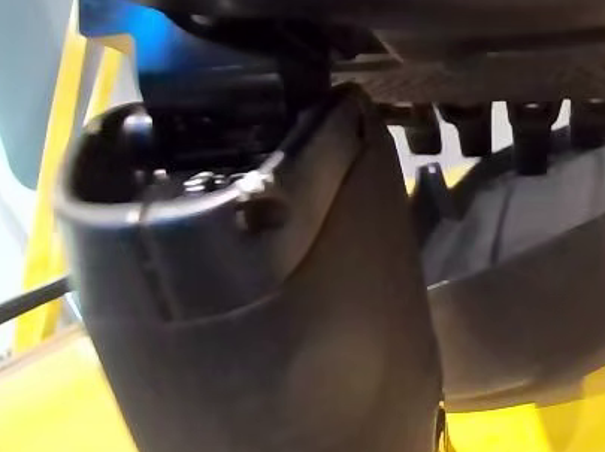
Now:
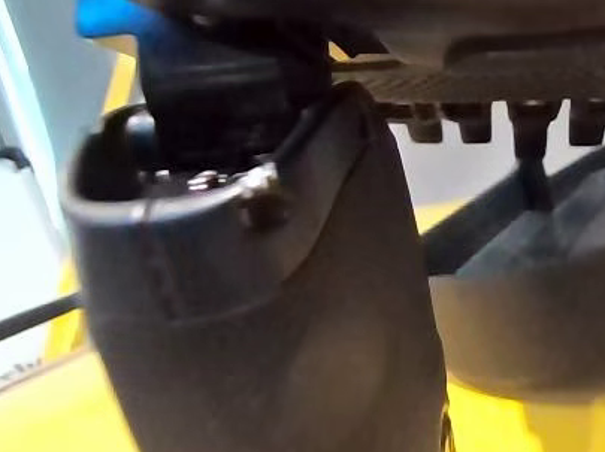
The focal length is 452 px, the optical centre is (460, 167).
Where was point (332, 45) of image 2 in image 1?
on the gripper
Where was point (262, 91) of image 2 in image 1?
on the gripper
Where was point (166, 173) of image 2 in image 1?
on the gripper
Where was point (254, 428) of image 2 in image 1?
on the gripper
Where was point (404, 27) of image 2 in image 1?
on the gripper
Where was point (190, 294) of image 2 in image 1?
on the gripper
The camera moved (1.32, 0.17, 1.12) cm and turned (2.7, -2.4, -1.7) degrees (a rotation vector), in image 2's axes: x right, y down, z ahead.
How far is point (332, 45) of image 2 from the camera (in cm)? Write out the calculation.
In image 1: it moves with the camera, so can't triangulate
Depth ≈ 6.9 cm
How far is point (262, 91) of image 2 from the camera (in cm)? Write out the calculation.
In image 1: it moves with the camera, so can't triangulate
Depth ≈ 5.6 cm
